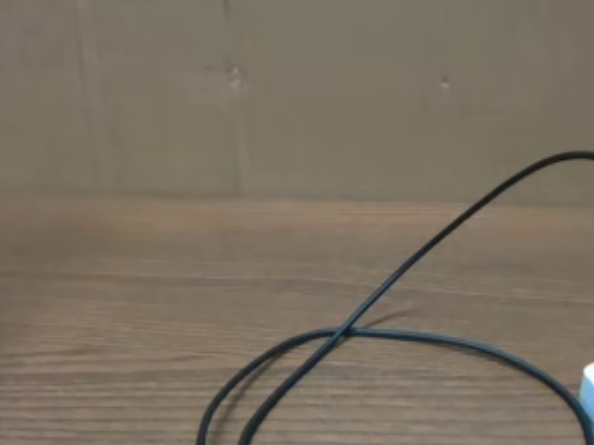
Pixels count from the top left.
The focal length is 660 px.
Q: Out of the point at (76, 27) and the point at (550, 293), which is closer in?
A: The point at (550, 293), it seems.
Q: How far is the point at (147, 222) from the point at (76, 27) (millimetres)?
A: Just about 194 mm.
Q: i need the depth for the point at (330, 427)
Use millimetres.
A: It's roughly 362 mm from the lens.
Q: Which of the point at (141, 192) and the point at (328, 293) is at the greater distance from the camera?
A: The point at (141, 192).
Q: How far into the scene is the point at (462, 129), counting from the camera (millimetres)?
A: That's 591 mm.
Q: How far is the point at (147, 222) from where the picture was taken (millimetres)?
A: Close to 615 mm.
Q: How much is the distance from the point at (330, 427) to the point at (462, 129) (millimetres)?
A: approx 330 mm
